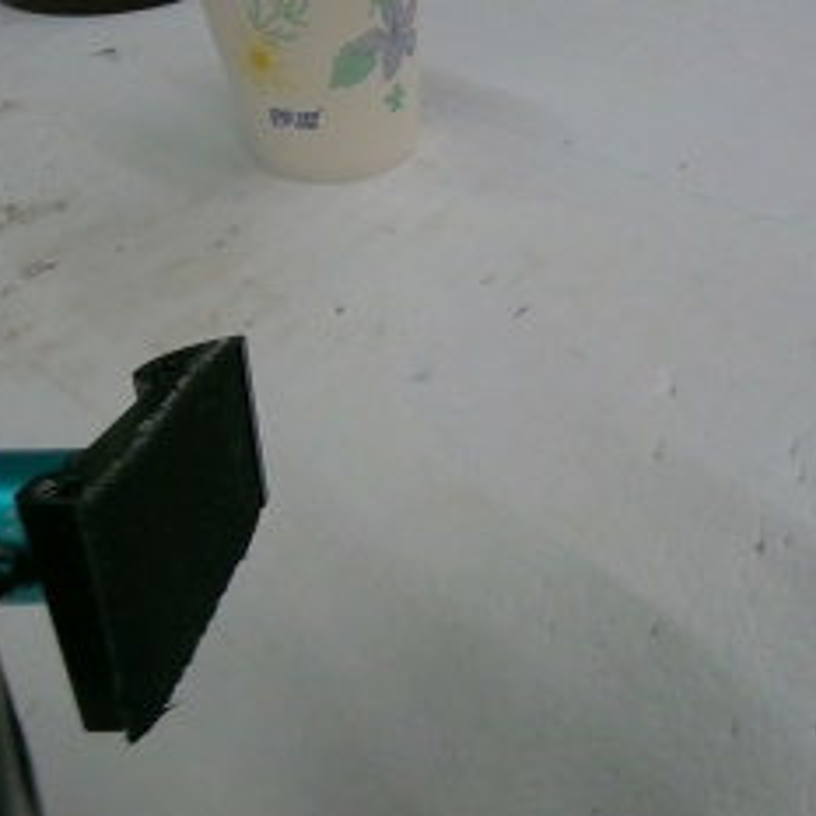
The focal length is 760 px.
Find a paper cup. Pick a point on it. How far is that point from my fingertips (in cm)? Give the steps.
Where the fingertips would meet: at (552, 464), depth ≈ 11.2 cm
Paper cup: at (316, 54), depth ≈ 19.9 cm
Forward = object depth − fingertip depth = 19.9 − 11.2 = 8.7 cm
Right of the fingertips ≈ -5.5 cm
Down from the fingertips ≈ -10.2 cm
Distance = √(forward² + right² + down²) = √(8.7² + (-5.5)² + (-10.2)²) = 14.5 cm
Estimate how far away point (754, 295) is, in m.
0.194
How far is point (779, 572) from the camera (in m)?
0.140
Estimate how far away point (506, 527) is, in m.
0.146
